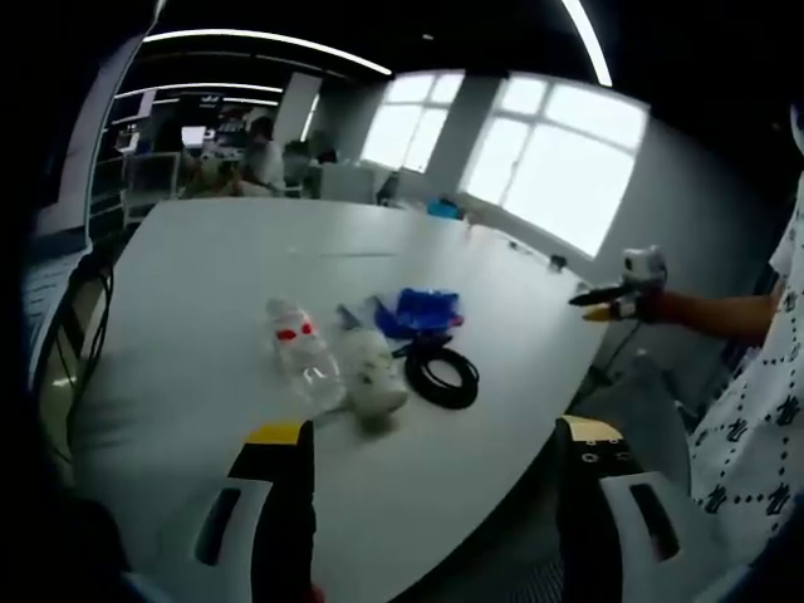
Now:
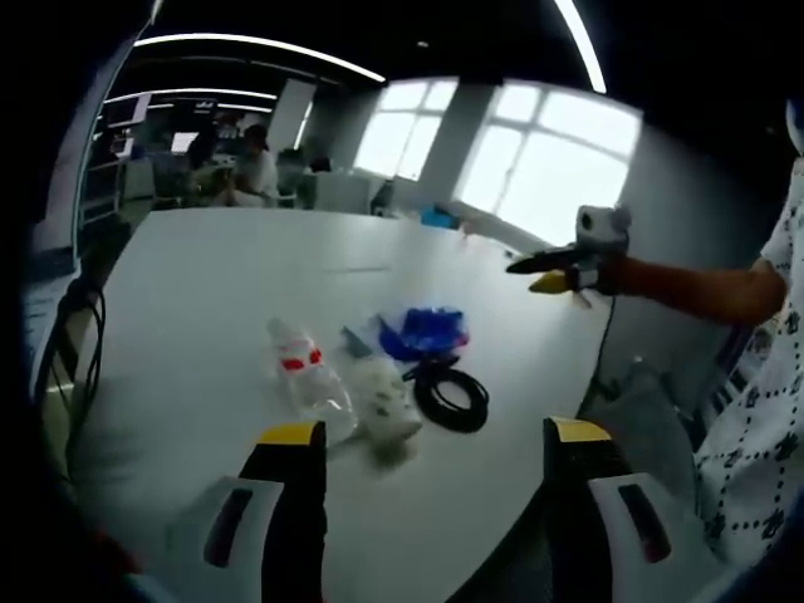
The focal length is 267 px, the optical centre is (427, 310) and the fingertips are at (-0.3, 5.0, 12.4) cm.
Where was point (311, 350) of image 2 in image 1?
[304, 322]
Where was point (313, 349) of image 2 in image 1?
[306, 322]
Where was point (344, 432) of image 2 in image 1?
[331, 402]
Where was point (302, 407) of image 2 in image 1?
[293, 377]
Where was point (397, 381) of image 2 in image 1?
[385, 353]
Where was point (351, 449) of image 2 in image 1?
[337, 417]
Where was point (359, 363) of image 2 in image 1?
[349, 335]
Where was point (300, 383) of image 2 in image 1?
[293, 355]
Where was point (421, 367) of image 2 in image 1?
[413, 345]
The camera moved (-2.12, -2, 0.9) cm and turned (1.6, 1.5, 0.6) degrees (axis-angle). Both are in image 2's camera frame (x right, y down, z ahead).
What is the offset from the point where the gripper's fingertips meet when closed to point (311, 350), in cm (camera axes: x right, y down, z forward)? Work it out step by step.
In image 1: (304, 322)
Lens distortion: too large to triangulate
Estimated depth: about 26.5 cm
Right of the camera: about -12.4 cm
Down from the camera: about 4.3 cm
Offset = (right, down, depth) - fingertips = (-12.4, 4.3, 26.5) - (-0.3, 5.0, 12.4) = (-12.1, -0.7, 14.1) cm
Between the fingers? no
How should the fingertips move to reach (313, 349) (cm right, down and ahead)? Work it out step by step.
In image 1: (306, 322)
Lens distortion: too large to triangulate
Estimated depth: about 26.9 cm
Right of the camera: about -12.4 cm
Down from the camera: about 4.3 cm
Offset = (right, down, depth) - fingertips = (-12.4, 4.3, 26.9) - (-0.3, 5.0, 12.4) = (-12.1, -0.7, 14.5) cm
Between the fingers? no
